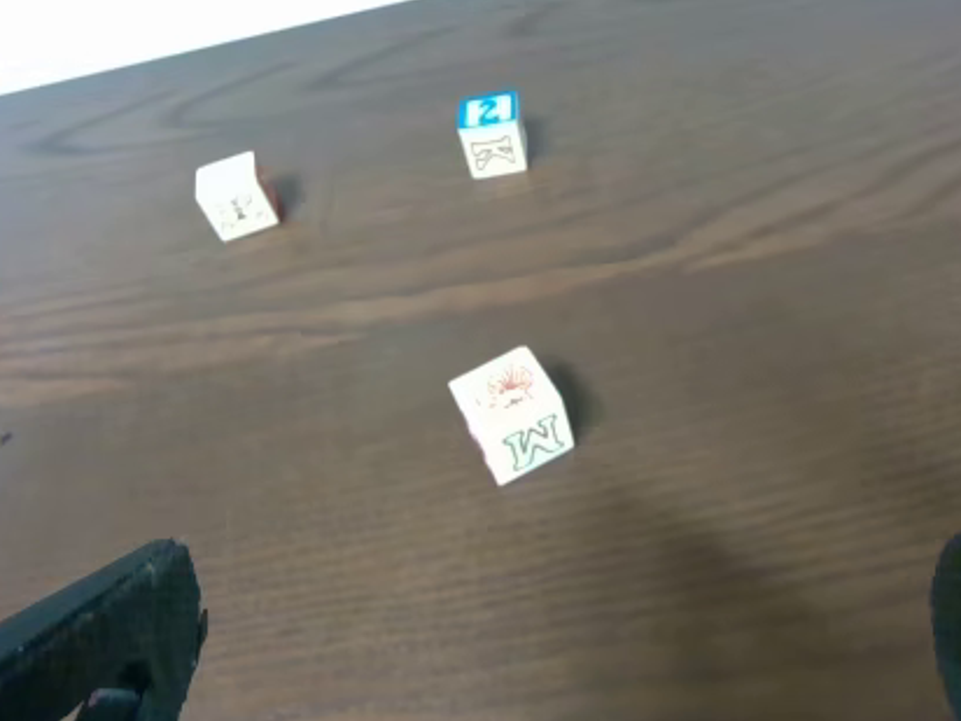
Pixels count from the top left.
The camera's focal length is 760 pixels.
Would a stick that only spans the distance from the camera to the pale cube at pixel (x=511, y=407) be long enough to touch the blue-lettered block at pixel (x=493, y=129) from the camera?
no
If this were one lens of a stereo pair, which would show the larger disparity between left and right images: the pale cube at pixel (x=511, y=407) or the blue-lettered block at pixel (x=493, y=129)?
the pale cube
